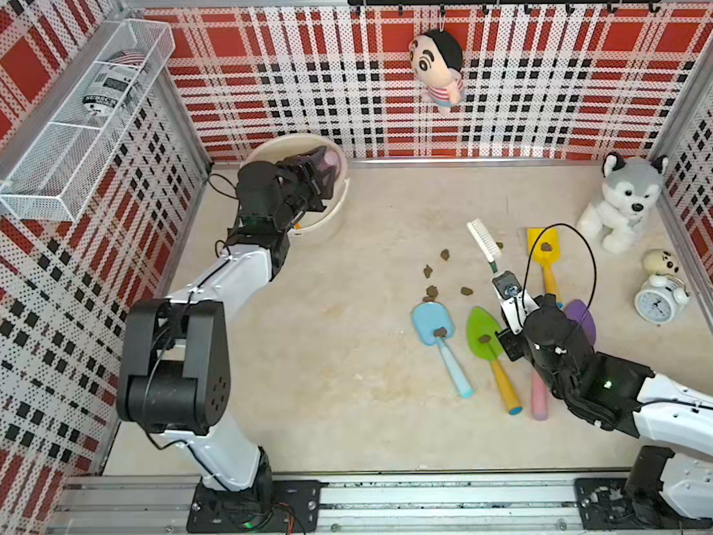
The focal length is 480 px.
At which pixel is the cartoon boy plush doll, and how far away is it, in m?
(436, 58), 0.921 m
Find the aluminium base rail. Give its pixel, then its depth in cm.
(516, 526), 73.5 cm
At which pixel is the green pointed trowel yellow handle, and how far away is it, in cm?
(482, 335), 93.5 cm
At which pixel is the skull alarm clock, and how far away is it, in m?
(657, 301), 0.918 m
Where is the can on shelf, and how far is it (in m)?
(115, 83), 0.790 m
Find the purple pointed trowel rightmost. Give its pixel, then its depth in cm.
(577, 311), 96.7 cm
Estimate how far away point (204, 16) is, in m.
0.961
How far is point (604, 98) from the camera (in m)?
1.144
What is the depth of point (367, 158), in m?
1.301
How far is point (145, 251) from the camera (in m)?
1.023
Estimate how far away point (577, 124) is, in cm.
121.1
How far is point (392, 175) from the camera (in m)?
1.267
